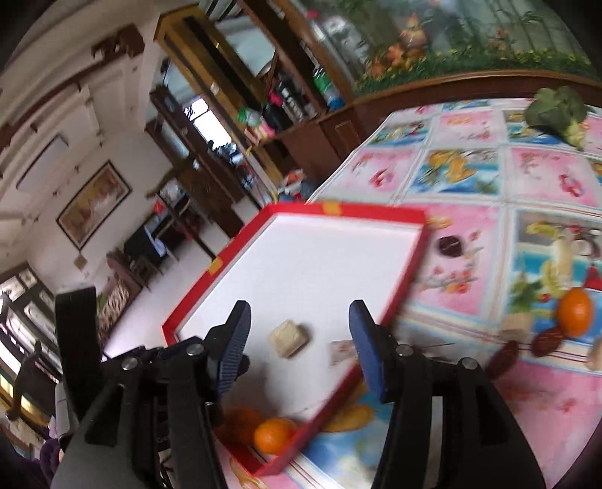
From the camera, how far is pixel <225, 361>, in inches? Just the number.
3.0

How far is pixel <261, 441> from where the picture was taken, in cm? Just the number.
11.3

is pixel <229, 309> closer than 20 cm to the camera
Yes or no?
No

